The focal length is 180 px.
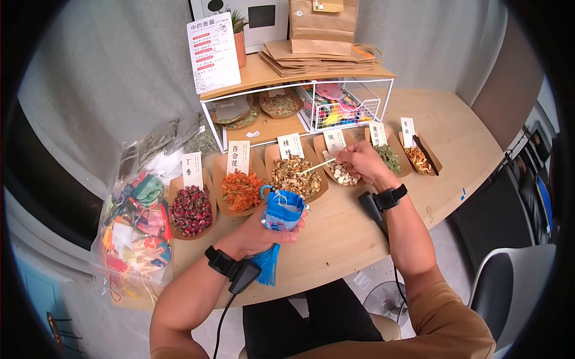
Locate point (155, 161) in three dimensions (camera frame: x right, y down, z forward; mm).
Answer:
(-385, -50, 449)

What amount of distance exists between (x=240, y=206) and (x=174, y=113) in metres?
0.438

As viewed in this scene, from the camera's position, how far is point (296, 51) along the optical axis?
364 mm

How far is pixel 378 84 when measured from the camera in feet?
2.095

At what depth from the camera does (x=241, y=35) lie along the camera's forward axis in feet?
1.112

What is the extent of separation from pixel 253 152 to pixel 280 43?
0.335m

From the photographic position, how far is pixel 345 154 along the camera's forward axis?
0.357 m

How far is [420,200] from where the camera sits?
38.2 cm

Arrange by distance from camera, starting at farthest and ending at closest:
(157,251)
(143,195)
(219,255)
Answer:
(143,195)
(157,251)
(219,255)

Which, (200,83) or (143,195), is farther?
(143,195)

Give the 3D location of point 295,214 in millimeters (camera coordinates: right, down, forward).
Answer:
(16, 55, 276)

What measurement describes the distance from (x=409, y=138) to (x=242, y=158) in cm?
51.5

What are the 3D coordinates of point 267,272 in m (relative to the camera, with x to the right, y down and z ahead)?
(-0.033, 0.181, 0.321)

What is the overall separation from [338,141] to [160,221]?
494 millimetres

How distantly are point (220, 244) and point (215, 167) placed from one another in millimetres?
197

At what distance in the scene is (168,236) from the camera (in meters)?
0.347

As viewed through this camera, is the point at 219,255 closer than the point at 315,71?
Yes

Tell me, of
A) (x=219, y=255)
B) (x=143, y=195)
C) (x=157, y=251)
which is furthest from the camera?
(x=143, y=195)

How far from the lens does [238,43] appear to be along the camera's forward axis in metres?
0.343

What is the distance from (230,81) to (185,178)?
0.844ft

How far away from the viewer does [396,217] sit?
0.301 m

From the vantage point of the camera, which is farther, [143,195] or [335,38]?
[143,195]

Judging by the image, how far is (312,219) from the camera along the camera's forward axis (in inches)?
14.99
